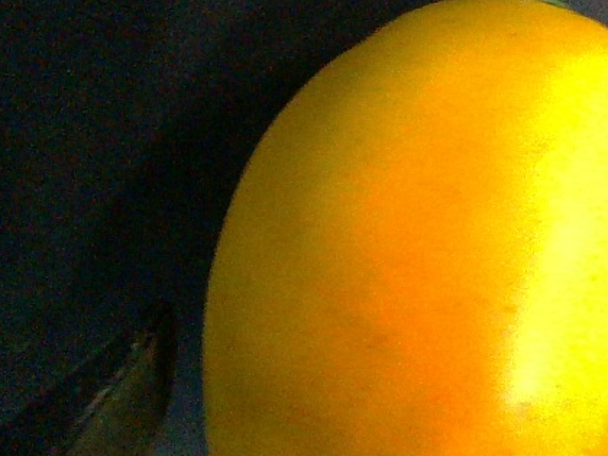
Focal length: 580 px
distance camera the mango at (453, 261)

0.062 m

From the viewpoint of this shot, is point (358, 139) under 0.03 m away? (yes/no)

No

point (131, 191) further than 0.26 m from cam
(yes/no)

No

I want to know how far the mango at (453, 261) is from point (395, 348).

0.011 m

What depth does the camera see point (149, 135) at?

0.112 m

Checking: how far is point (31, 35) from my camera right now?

0.111 m

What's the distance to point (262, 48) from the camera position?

0.105 m

